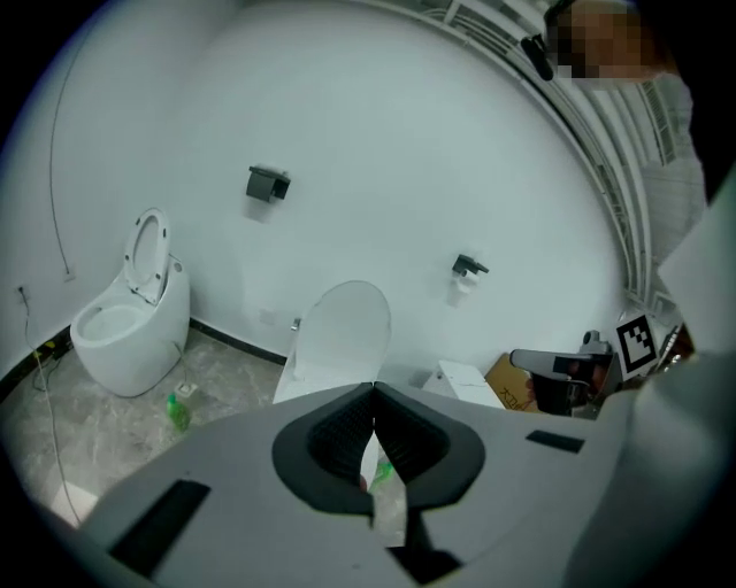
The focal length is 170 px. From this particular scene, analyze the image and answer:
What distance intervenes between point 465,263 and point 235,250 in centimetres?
123.9

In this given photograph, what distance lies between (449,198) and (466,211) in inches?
4.88

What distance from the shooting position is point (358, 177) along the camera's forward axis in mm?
717

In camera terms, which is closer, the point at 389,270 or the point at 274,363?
the point at 389,270

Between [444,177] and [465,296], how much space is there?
68.6cm

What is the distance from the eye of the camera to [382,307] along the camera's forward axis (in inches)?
25.73

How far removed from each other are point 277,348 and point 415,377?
0.98m

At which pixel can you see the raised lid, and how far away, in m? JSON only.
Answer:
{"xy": [338, 333], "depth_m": 0.641}

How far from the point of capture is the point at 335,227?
0.80m

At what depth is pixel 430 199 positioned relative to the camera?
2.540 ft

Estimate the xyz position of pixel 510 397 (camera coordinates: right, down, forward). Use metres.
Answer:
(1.041, 0.764, 0.975)

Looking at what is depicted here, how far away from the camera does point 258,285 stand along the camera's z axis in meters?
0.86

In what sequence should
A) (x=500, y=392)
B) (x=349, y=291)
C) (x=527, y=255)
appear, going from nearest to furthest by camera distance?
(x=349, y=291), (x=527, y=255), (x=500, y=392)

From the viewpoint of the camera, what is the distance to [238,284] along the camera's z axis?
851 mm

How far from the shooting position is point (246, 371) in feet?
2.93

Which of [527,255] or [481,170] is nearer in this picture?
[481,170]

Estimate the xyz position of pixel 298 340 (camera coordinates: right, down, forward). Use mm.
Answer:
(-267, 167, 609)

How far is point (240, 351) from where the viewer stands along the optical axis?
1.00 metres
